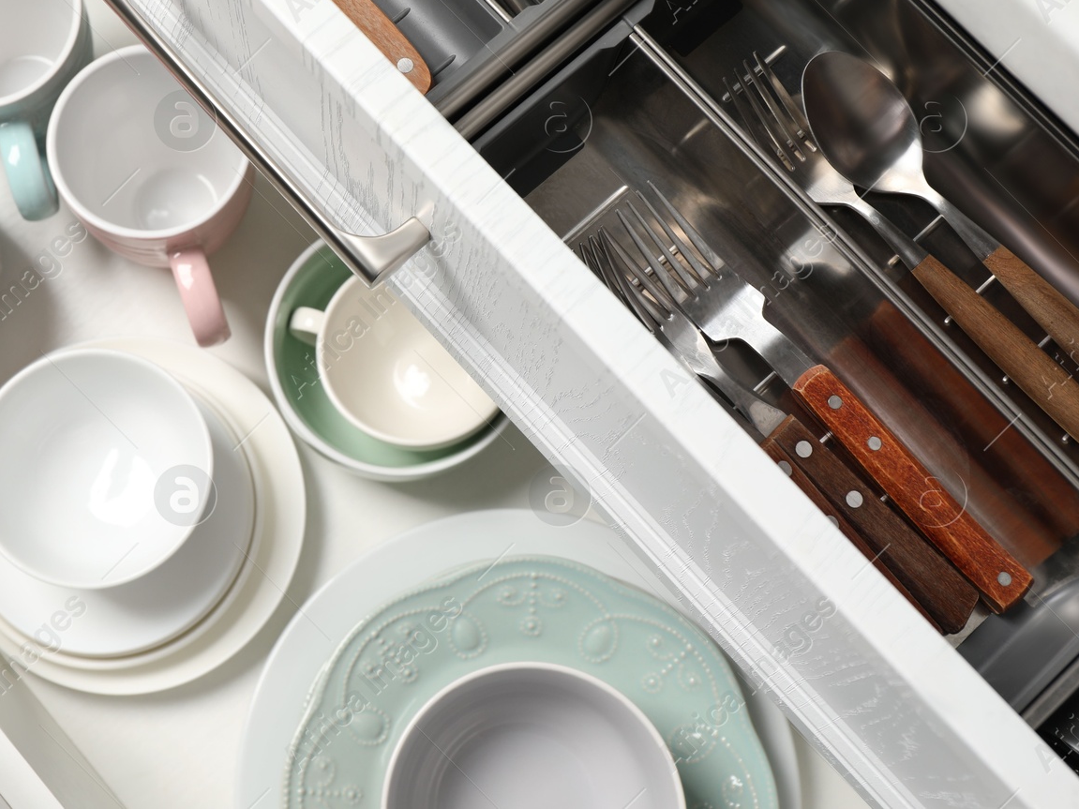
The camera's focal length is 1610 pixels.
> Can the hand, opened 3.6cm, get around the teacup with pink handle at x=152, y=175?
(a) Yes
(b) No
b
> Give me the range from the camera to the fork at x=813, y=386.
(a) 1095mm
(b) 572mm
b
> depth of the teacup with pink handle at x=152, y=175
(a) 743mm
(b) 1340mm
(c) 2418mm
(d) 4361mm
a
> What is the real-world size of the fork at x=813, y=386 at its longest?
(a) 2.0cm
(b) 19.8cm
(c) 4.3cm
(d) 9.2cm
b
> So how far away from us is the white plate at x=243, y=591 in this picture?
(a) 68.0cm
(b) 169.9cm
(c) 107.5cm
a
